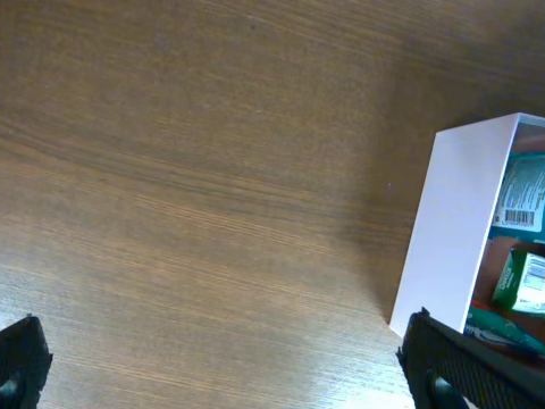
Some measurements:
tcp to the green packet @ (543, 288) along the approach axis, how far
A: 18.6 centimetres
B: 13.0 centimetres
A: 18.6 centimetres
In the left-right direction, how far is the green packet @ (543, 288) from the fingers?
A: 27.7 centimetres to the left
B: 27.7 centimetres to the right
B: 27.7 centimetres to the right
